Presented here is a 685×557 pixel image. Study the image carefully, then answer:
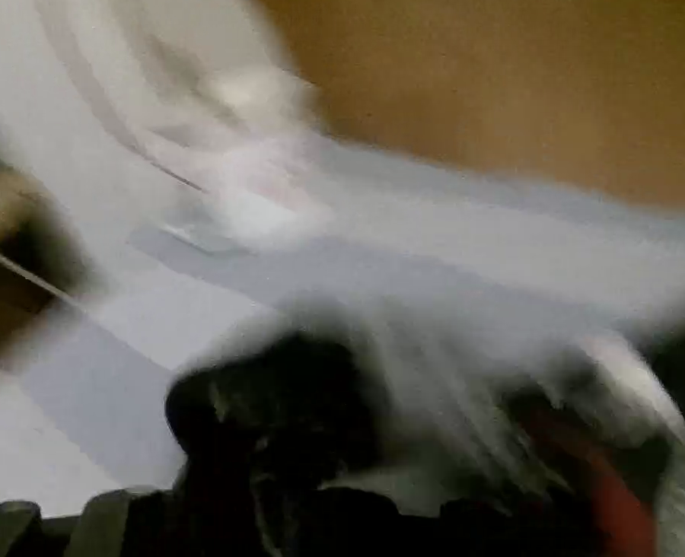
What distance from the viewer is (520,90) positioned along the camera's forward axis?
14.44 inches

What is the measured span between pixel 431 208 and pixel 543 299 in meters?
0.145

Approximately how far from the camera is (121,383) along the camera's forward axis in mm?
354

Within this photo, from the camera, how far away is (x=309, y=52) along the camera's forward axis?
470 mm

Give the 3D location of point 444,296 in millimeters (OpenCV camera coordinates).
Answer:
(61, 10, 337)

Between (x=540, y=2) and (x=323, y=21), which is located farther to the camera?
(x=323, y=21)

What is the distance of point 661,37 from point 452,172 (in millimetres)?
217

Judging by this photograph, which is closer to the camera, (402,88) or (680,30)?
(680,30)

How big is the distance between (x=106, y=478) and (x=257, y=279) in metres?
0.188

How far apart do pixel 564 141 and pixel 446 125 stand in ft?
0.333

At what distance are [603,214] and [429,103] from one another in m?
0.157

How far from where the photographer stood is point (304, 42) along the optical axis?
46.5 cm

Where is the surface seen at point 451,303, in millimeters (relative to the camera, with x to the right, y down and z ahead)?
(64, 14, 329)

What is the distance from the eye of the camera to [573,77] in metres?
0.331

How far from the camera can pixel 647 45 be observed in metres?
0.280

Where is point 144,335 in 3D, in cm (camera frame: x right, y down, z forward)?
(-14.5, 4.0, 39.9)

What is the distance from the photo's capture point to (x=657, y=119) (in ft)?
0.996

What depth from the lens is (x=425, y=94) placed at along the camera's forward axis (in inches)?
16.87

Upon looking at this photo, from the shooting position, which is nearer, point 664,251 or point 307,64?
point 664,251

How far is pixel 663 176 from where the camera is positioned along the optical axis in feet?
1.055

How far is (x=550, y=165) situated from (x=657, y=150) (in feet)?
0.282
